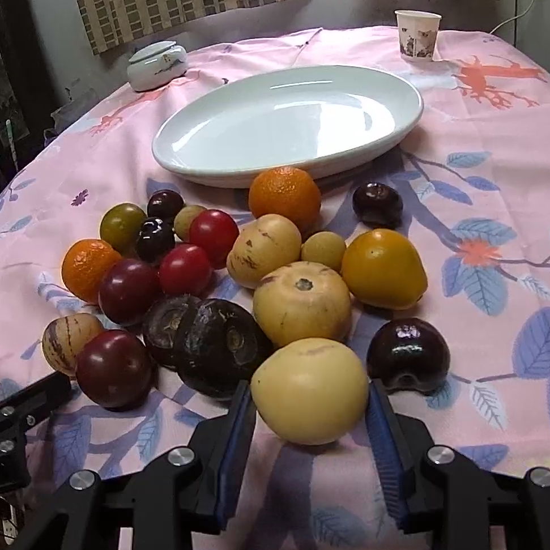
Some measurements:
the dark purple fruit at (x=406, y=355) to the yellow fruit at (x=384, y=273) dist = 4.0cm
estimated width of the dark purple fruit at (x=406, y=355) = 3.5cm
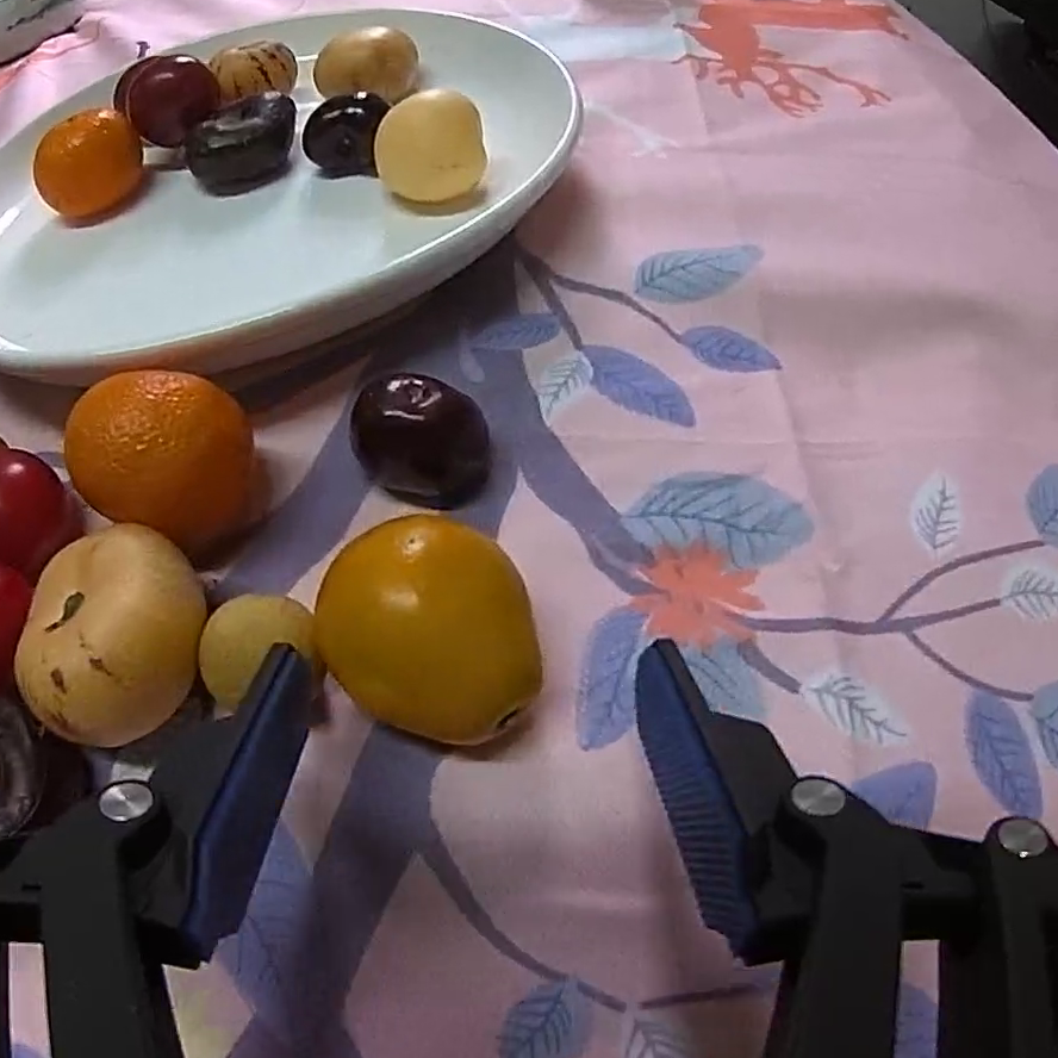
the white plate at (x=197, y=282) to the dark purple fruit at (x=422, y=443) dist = 11.6cm
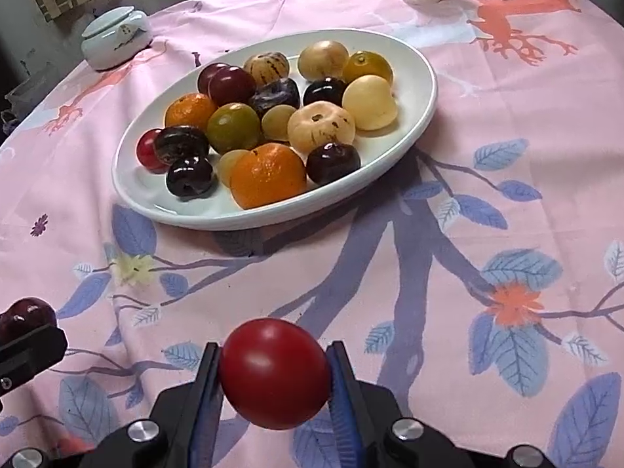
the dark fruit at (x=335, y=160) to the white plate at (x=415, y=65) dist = 12.7cm
